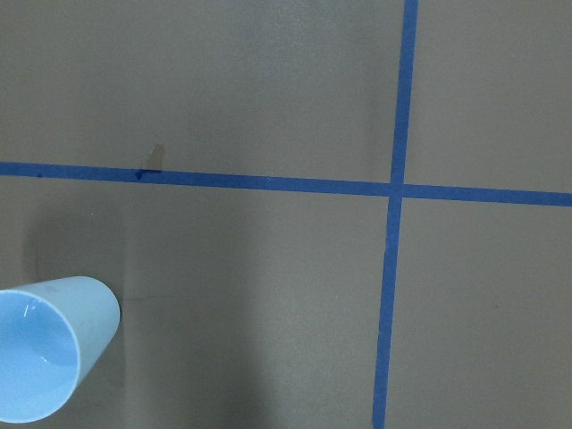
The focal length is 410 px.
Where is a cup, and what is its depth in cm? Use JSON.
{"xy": [45, 357], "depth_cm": 29.3}
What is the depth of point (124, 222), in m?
0.307
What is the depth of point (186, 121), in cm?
30.1
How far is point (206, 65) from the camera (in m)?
0.298
